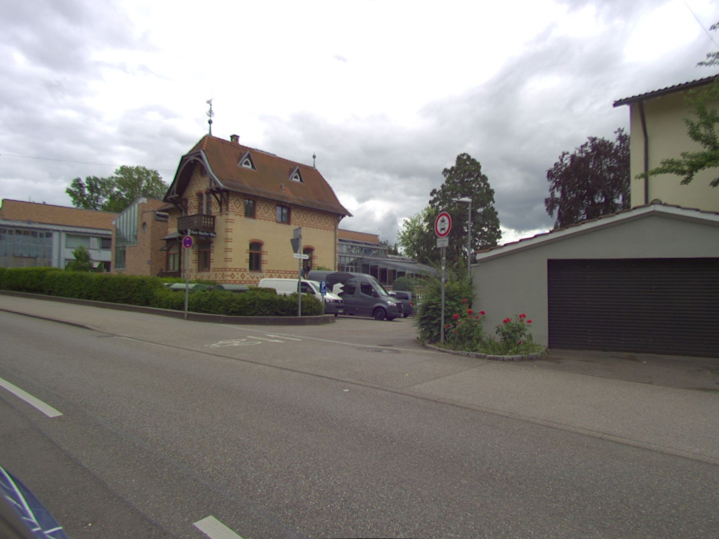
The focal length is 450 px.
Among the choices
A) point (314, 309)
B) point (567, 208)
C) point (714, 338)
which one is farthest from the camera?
point (567, 208)

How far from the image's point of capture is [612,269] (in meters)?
9.84

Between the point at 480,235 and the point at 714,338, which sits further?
the point at 480,235

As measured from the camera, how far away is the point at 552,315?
10288 mm

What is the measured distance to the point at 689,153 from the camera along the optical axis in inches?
607

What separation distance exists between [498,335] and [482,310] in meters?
1.38

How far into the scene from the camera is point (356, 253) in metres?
57.9

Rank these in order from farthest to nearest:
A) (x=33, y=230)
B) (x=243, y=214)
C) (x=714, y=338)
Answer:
(x=33, y=230)
(x=243, y=214)
(x=714, y=338)

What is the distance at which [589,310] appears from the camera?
10.0 metres

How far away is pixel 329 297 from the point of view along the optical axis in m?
22.7

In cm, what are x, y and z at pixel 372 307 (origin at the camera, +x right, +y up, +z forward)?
(72, -202, 2475)

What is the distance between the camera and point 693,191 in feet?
50.3

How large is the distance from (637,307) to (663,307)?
473 millimetres

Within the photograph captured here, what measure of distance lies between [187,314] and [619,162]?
50338mm

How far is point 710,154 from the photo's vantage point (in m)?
12.9

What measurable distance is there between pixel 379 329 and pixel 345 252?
43361 millimetres

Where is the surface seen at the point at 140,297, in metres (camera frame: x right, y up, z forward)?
(-8.86, -1.08, 18.46)

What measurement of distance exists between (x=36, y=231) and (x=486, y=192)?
57.1m

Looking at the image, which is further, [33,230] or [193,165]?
[33,230]

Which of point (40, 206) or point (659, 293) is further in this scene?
point (40, 206)

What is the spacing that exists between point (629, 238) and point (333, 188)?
3196cm

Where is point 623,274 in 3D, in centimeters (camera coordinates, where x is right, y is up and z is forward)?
(587, -11, 980)

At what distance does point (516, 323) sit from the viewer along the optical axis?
9.07m
